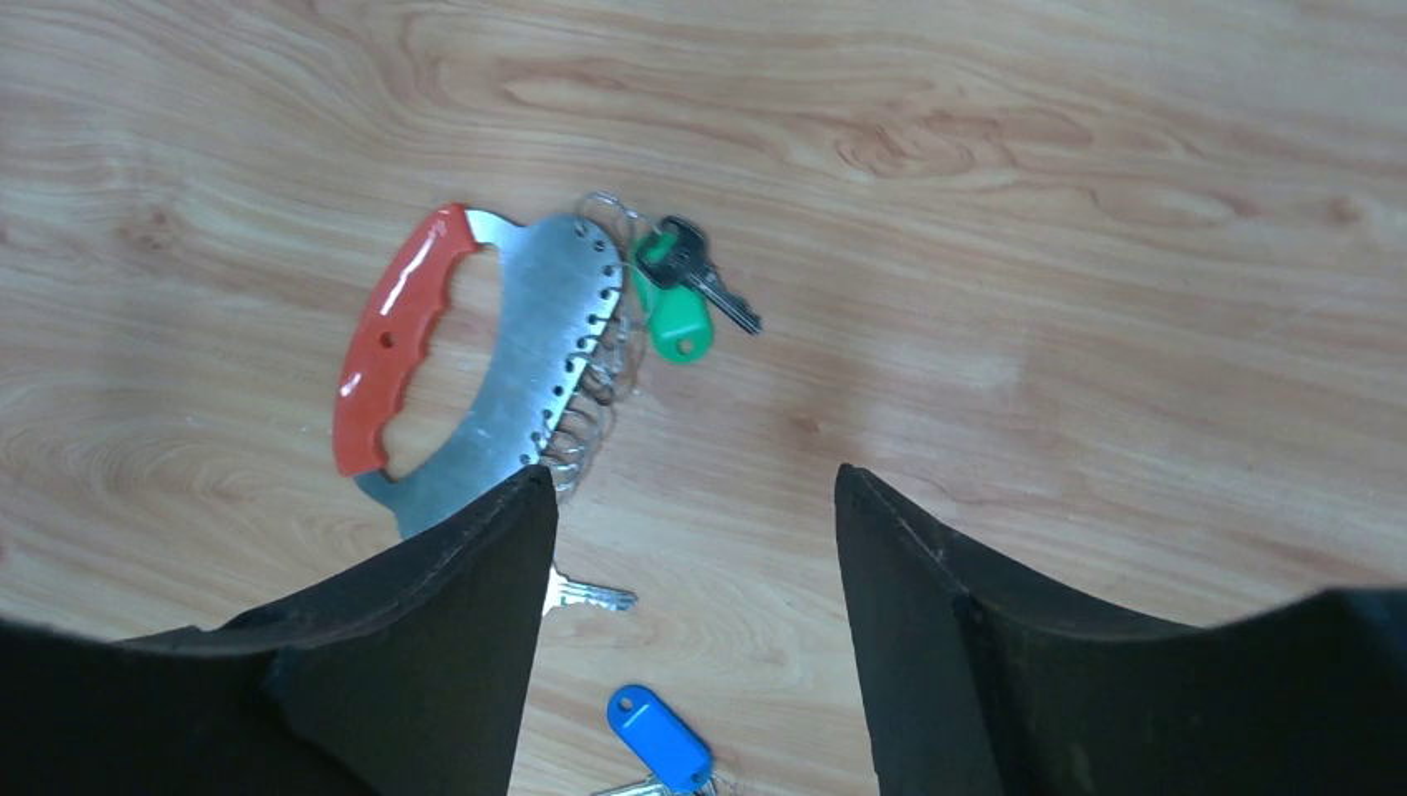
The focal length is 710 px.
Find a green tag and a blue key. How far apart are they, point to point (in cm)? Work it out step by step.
Green tag: pixel (676, 307), depth ≈ 25.9 cm
Blue key: pixel (642, 720), depth ≈ 27.7 cm
Difference in the image plane ≈ 15.9 cm
Depth difference = 27.7 - 25.9 = 1.8 cm
Total distance = √(difference in the image plane² + depth difference²) = √(15.9² + 1.8²) = 16.0 cm
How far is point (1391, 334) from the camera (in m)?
0.227
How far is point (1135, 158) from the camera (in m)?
0.233
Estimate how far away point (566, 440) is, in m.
0.274
